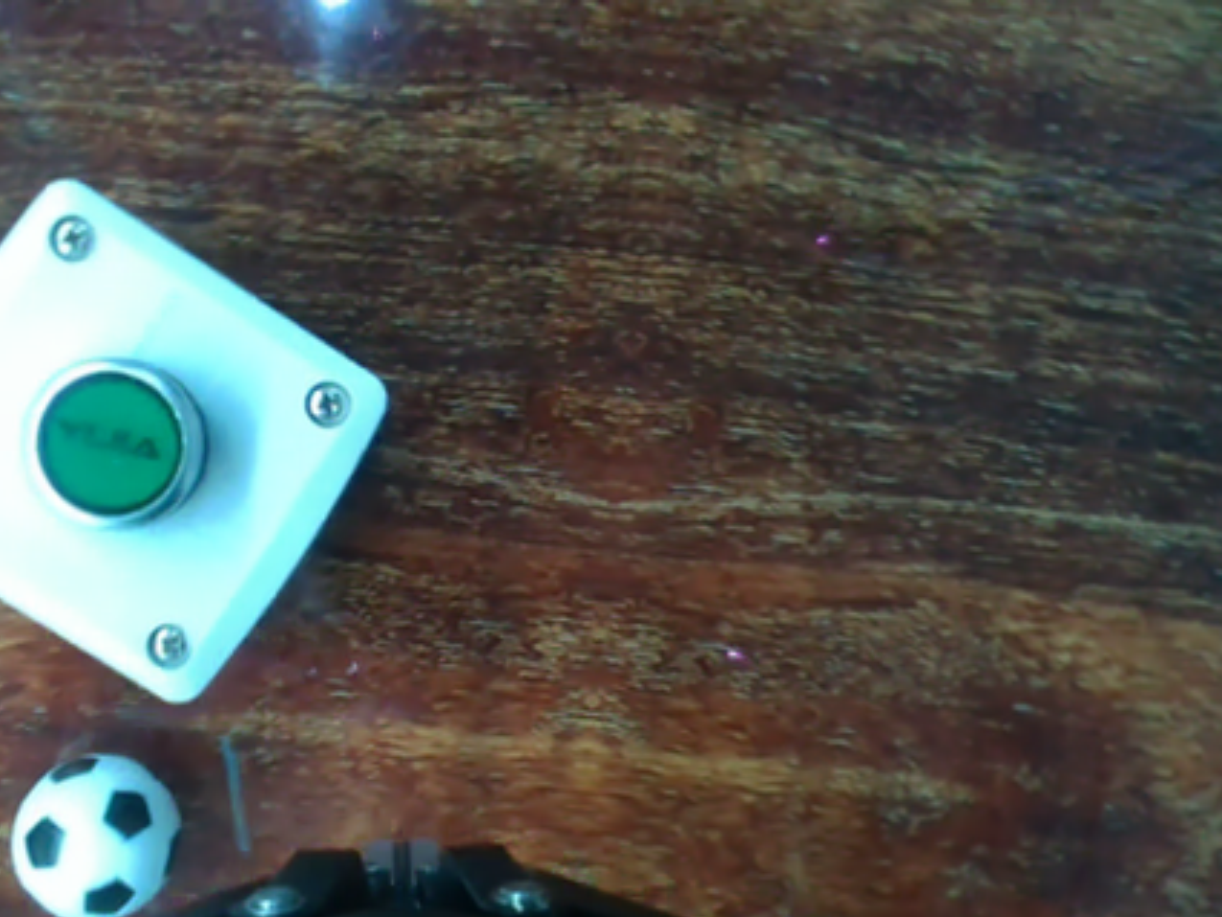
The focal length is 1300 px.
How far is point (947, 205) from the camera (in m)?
0.311
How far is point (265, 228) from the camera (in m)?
0.302
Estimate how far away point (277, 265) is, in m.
0.302
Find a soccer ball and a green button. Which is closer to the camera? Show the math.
Soccer ball: pixel (99, 814), depth ≈ 27.4 cm
Green button: pixel (110, 432), depth ≈ 21.7 cm
Comparison: 21.7 < 27.4
Closer: green button
